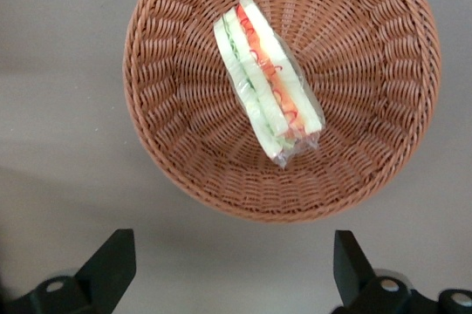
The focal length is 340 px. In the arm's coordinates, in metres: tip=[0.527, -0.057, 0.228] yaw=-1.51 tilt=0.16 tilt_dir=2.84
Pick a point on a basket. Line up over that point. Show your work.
Basket: at (348, 8)
Spot straight below the gripper: (261, 111)
Offset right in the picture ≈ 0.085 m
Offset up in the picture ≈ 0.107 m
Picture right, in the arm's axes = (cos(yaw), sin(yaw)) = (cos(-1.51), sin(-1.51)) = (0.061, -0.998)
Picture up, in the arm's axes = (-sin(yaw), cos(yaw)) = (0.998, 0.061)
Move = offset right × picture right + offset up × picture up = 0.085 × (0.061, -0.998) + 0.107 × (0.998, 0.061) = (0.112, -0.078) m
Goal = tip + move = (0.527, -0.057) + (0.112, -0.078) = (0.639, -0.135) m
Length of the move = √(0.112² + (-0.078)²) = 0.136 m
Lined up already (within 0.02 m)? 0.136 ≥ 0.02, so no
